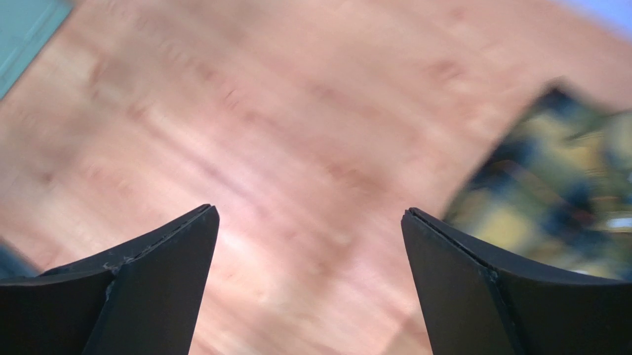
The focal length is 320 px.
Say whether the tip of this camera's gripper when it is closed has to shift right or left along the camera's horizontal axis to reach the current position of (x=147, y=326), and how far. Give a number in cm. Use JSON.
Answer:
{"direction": "left", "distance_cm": 4.5}

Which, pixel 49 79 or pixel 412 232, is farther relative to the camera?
pixel 49 79

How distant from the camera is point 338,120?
423 mm

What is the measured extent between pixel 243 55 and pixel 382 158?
0.777ft

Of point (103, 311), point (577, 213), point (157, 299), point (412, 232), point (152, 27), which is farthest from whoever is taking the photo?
point (152, 27)

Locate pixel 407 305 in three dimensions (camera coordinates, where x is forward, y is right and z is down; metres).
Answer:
(0.407, 0.122, 0.166)

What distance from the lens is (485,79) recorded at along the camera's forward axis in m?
0.40

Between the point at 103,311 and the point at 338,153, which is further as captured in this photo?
the point at 338,153

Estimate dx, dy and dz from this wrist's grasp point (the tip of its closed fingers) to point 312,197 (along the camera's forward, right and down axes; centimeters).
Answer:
(27.4, 0.1, 1.1)

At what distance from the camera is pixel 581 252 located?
0.39m

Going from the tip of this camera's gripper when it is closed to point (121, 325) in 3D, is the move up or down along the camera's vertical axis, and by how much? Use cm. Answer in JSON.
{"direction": "down", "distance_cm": 1.8}

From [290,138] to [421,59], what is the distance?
0.20 metres

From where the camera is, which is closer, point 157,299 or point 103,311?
point 103,311

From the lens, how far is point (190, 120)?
44.4 cm

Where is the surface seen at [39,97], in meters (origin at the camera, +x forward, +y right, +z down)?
(0.470, -0.407, -0.118)

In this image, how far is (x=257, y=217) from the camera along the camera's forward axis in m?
0.43

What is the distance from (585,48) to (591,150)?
0.420ft

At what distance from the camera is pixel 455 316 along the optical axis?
9.5 centimetres

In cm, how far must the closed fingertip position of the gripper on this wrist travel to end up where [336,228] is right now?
27.6

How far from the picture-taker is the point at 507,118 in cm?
40.0

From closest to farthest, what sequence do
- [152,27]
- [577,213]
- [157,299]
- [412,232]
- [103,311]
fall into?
[103,311] → [157,299] → [412,232] → [577,213] → [152,27]

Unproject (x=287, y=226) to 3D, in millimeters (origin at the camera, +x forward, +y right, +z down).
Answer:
(426, -33, 67)

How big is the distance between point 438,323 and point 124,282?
0.10 meters

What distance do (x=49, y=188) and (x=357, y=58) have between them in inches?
18.98

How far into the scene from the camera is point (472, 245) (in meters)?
0.10

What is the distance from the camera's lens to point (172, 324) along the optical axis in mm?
102

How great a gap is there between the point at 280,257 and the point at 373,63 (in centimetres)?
28.5
